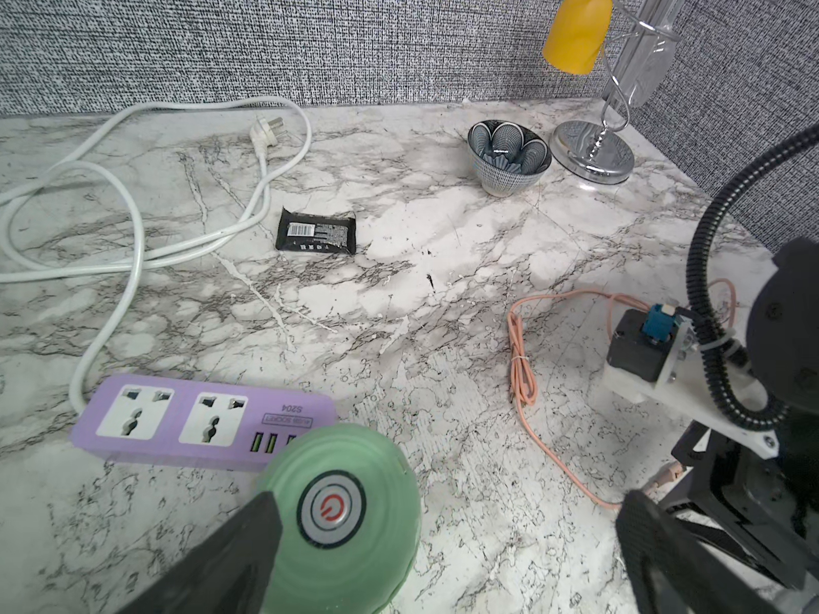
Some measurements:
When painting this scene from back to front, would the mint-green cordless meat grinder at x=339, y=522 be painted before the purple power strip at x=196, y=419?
no
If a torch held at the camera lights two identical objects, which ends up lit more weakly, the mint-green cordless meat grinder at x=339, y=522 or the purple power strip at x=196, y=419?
the purple power strip
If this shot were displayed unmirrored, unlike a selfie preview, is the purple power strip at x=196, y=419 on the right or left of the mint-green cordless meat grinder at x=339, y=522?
left
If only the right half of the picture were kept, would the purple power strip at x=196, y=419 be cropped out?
yes
